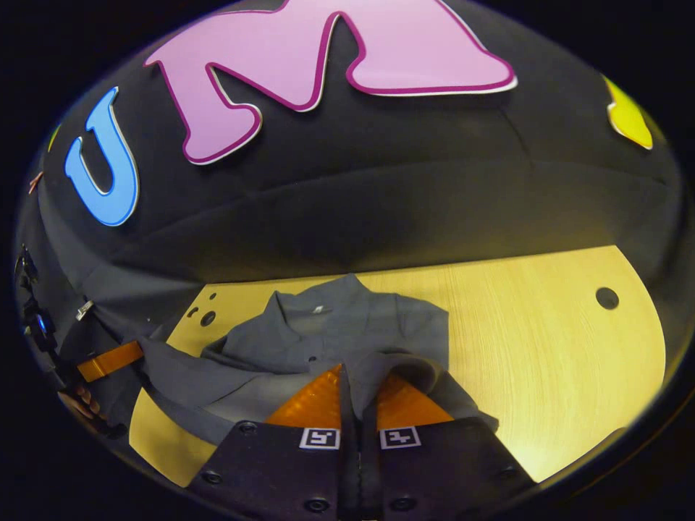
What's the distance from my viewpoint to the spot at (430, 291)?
approx. 367 mm
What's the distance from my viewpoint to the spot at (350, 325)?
approx. 361 mm
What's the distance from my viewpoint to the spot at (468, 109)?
approx. 150 mm
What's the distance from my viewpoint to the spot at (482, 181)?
approx. 222 mm
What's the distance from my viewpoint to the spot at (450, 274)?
approx. 379 mm
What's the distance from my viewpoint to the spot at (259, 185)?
approx. 258 mm
